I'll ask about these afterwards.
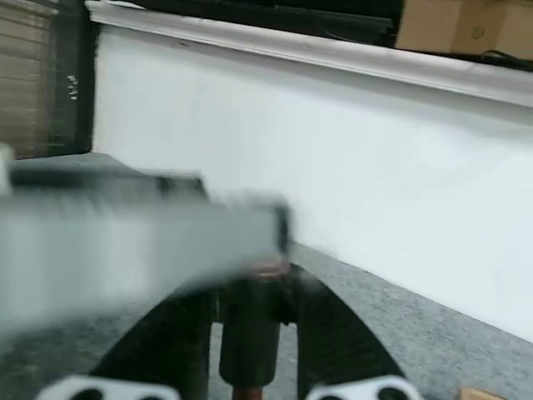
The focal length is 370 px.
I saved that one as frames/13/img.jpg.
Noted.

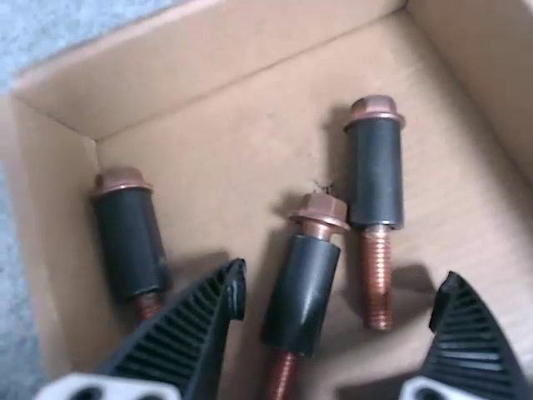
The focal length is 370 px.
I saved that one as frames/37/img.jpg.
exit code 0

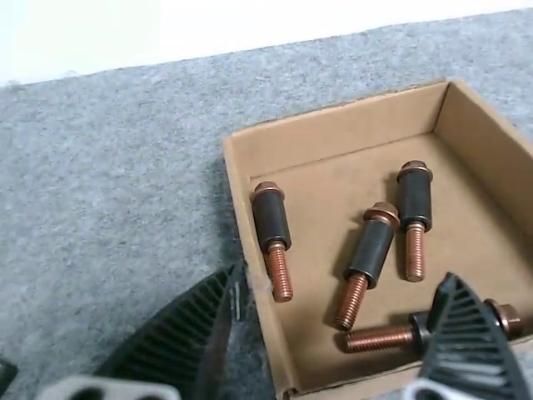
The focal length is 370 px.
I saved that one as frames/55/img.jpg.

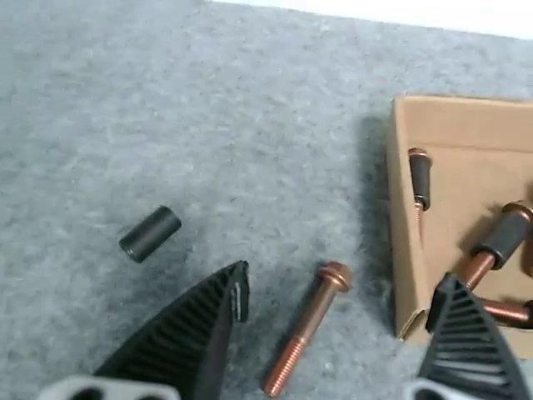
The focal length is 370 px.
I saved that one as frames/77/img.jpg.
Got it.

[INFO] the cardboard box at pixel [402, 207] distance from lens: 7.9 inches.
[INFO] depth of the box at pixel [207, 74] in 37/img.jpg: 5.5 inches.
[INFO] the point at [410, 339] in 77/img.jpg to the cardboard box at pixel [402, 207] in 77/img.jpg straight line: 2.6 inches.
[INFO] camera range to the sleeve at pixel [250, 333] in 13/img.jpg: 4.6 inches.
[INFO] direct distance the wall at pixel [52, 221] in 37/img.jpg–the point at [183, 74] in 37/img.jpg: 2.6 inches.
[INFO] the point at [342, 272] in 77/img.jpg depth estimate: 7.9 inches.
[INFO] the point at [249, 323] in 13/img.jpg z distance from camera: 4.5 inches.
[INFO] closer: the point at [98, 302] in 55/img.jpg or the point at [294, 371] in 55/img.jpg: The point at [294, 371] in 55/img.jpg.
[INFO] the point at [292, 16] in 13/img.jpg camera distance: 18.8 inches.
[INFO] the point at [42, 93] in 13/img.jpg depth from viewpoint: 24.6 inches.
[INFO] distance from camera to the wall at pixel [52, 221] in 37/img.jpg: 4.2 inches.
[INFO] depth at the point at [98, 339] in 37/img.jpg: 4.1 inches.
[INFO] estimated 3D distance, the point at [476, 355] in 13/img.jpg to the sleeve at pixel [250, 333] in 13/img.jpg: 13.6 inches.
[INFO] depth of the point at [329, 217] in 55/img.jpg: 9.0 inches.
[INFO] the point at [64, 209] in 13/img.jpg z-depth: 3.1 inches.
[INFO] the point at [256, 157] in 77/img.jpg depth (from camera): 10.8 inches.
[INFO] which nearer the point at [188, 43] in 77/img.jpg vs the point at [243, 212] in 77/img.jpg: The point at [243, 212] in 77/img.jpg.
